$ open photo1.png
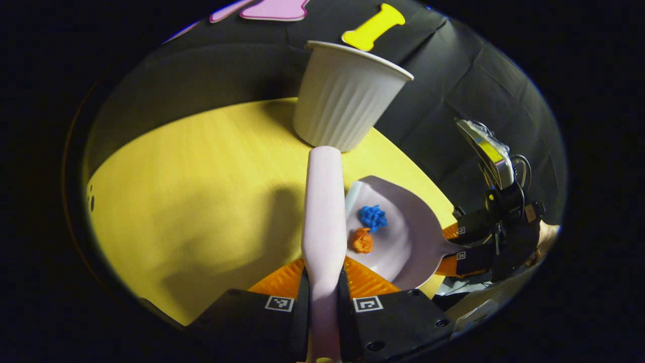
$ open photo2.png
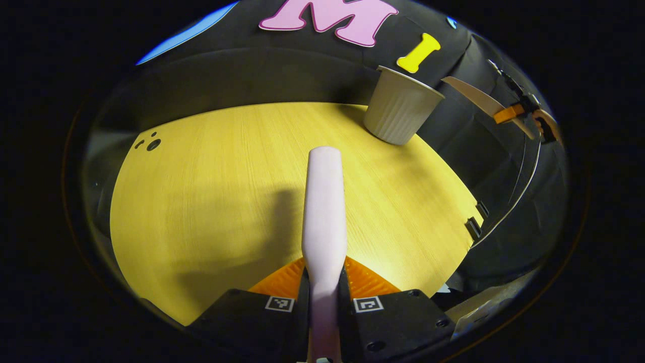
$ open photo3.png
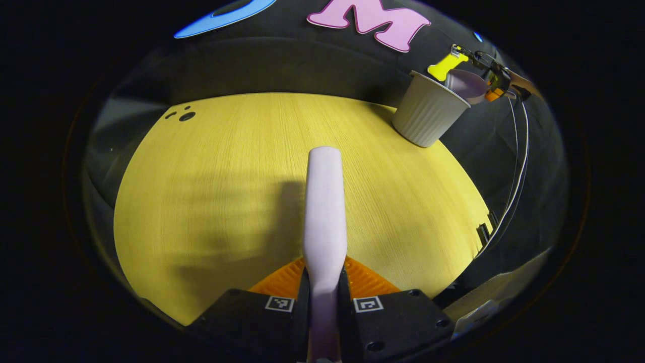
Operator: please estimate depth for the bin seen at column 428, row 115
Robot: Approximately 298 millimetres.
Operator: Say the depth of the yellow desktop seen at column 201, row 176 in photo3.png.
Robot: Approximately 195 millimetres.
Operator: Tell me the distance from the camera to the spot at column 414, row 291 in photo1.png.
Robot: Approximately 61 millimetres.
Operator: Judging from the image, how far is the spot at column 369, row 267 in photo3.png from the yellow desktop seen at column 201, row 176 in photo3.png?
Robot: Approximately 279 millimetres.
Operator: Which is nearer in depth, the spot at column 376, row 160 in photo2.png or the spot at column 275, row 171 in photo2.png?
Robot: The spot at column 275, row 171 in photo2.png.
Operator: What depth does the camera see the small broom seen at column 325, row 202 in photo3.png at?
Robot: Approximately 118 millimetres.
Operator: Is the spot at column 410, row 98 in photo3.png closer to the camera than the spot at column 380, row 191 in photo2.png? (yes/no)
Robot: No.
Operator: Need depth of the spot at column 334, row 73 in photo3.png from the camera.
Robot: Approximately 341 millimetres.
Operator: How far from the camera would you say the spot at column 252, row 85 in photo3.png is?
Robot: Approximately 327 millimetres.
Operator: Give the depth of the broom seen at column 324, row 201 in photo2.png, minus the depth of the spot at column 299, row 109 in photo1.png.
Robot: -114 millimetres.
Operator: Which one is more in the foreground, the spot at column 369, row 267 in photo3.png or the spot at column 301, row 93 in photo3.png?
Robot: The spot at column 369, row 267 in photo3.png.
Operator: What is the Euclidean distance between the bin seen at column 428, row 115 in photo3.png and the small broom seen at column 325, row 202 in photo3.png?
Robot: Approximately 377 millimetres.
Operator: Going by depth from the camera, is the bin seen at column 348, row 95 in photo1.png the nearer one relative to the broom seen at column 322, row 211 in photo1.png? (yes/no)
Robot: No.
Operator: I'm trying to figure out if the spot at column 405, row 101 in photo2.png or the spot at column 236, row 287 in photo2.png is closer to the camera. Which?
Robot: The spot at column 236, row 287 in photo2.png.
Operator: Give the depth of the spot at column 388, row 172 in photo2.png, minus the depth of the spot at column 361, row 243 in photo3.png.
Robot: 109 millimetres.
